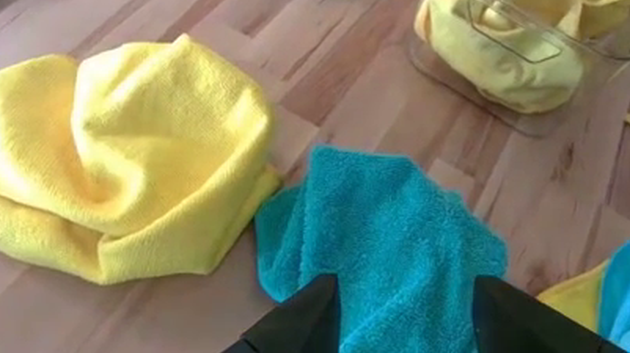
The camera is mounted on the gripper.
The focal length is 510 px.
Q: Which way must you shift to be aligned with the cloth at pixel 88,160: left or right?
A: Left
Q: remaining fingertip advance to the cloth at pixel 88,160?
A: Approx. 7.6 in
